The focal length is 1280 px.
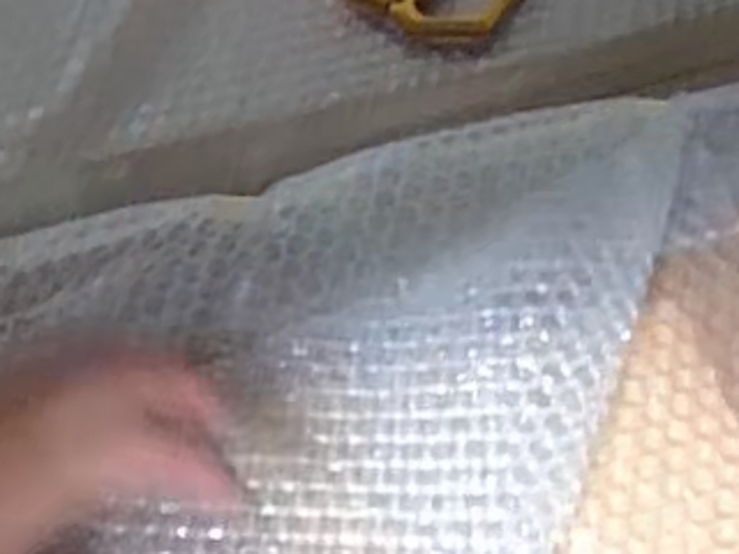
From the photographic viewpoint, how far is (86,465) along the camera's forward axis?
0.395 meters

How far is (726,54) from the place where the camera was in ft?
2.123

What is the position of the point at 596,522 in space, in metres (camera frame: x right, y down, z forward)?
(0.084, 0.092, 0.495)

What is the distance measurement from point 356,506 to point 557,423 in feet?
0.262

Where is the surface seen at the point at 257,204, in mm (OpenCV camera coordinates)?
(-49, -31, 551)

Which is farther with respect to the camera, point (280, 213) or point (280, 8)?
point (280, 8)

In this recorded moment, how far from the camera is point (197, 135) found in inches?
24.02

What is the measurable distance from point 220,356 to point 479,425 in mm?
105

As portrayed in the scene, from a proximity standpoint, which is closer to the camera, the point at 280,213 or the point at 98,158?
the point at 280,213

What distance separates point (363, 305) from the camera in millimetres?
517

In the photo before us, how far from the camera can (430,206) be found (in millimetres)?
541

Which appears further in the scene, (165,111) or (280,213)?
(165,111)

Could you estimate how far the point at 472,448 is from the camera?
48.1cm

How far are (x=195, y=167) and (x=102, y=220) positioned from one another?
0.273ft

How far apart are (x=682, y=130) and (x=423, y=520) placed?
21.4cm

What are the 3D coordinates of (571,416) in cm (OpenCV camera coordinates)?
(7.4, 5.1, 48.5)

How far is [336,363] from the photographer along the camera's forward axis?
505mm

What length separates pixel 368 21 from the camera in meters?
0.651

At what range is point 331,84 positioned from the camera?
0.630 m

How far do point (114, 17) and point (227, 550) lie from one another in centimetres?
29.3
